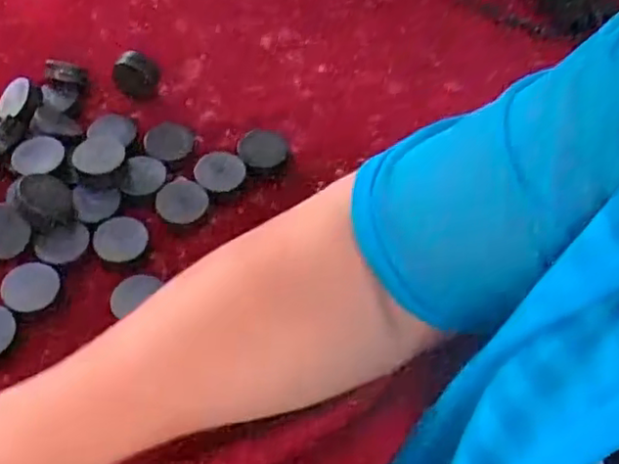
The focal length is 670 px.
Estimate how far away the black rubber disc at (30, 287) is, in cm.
38.1
